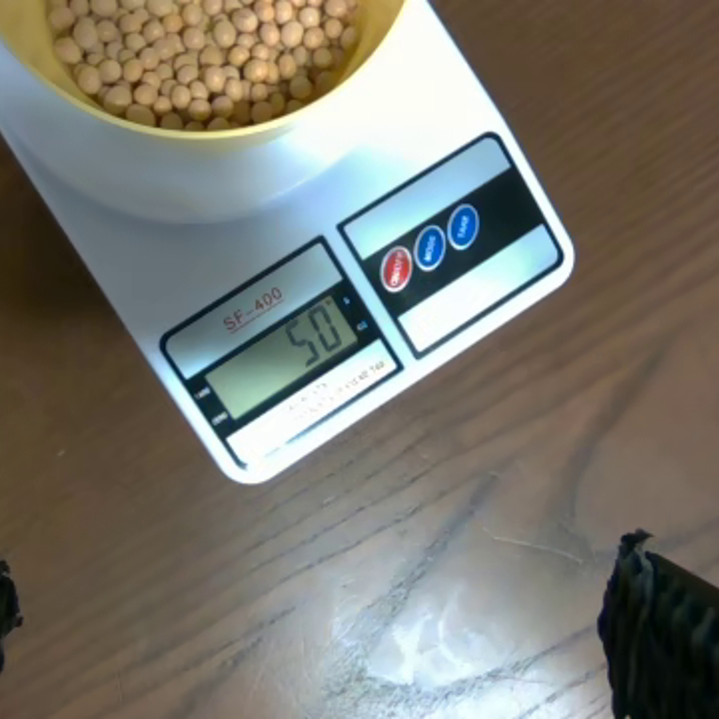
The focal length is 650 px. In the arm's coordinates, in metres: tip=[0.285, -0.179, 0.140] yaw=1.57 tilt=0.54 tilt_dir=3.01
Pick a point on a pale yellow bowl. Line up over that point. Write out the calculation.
Pale yellow bowl: pixel (30, 50)
Going straight down, the gripper lands at: (278, 481)
Error right in the image ≈ -0.068 m
Error up in the image ≈ 0.118 m
Image right, in the arm's axes = (cos(yaw), sin(yaw)) = (cos(1.57), sin(1.57)) = (0.001, 1.000)
Image up, in the arm's axes = (-sin(yaw), cos(yaw)) = (-1.000, 0.001)
Move = error right * image right + error up * image up = -0.068 * (0.001, 1.000) + 0.118 * (-1.000, 0.001) = (-0.118, -0.068) m
Goal = tip + move = (0.285, -0.179) + (-0.118, -0.068) = (0.167, -0.247) m
Length of the move = sqrt((-0.118)^2 + (-0.068)^2) = 0.136 m
Already lined up (within 0.02 m)? 0.136 >= 0.02, so no
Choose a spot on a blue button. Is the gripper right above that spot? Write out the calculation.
Blue button: pixel (464, 220)
Going straight down, the gripper lands at: (278, 481)
Error right in the image ≈ 0.063 m
Error up in the image ≈ 0.094 m
Image right, in the arm's axes = (cos(yaw), sin(yaw)) = (cos(1.57), sin(1.57)) = (0.001, 1.000)
Image up, in the arm's axes = (-sin(yaw), cos(yaw)) = (-1.000, 0.001)
Move = error right * image right + error up * image up = 0.063 * (0.001, 1.000) + 0.094 * (-1.000, 0.001) = (-0.094, 0.063) m
Goal = tip + move = (0.285, -0.179) + (-0.094, 0.063) = (0.191, -0.116) m
Length of the move = sqrt((-0.094)^2 + 0.063^2) = 0.113 m
Lined up (within 0.02 m)? 0.113 >= 0.02, so no
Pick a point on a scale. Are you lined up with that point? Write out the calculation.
Scale: pixel (296, 308)
Going straight down, the gripper lands at: (278, 481)
Error right in the image ≈ 0.005 m
Error up in the image ≈ 0.061 m
Image right, in the arm's axes = (cos(yaw), sin(yaw)) = (cos(1.57), sin(1.57)) = (0.001, 1.000)
Image up, in the arm's axes = (-sin(yaw), cos(yaw)) = (-1.000, 0.001)
Move = error right * image right + error up * image up = 0.005 * (0.001, 1.000) + 0.061 * (-1.000, 0.001) = (-0.061, 0.005) m
Goal = tip + move = (0.285, -0.179) + (-0.061, 0.005) = (0.224, -0.174) m
Length of the move = sqrt((-0.061)^2 + 0.005^2) = 0.061 m
Lined up (within 0.02 m)? 0.061 >= 0.02, so no
